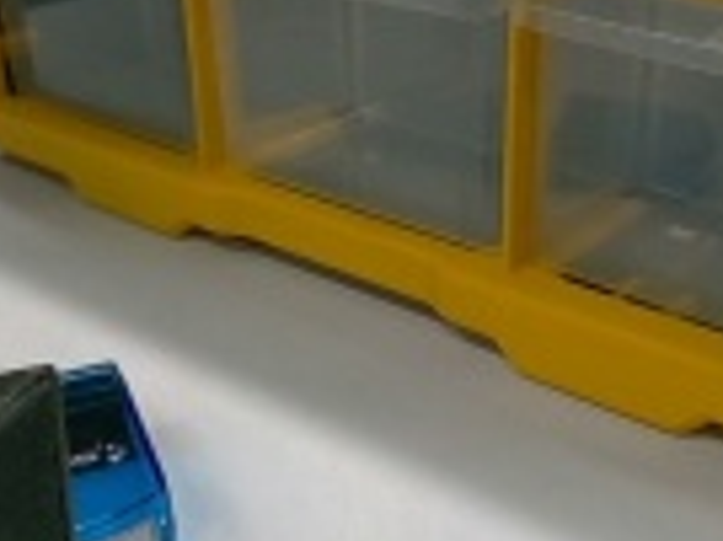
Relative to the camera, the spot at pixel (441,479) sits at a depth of 269 millimetres.
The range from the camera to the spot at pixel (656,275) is 287 millimetres.
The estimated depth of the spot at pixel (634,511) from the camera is 253 millimetres.
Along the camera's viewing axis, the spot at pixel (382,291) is 355 millimetres out.
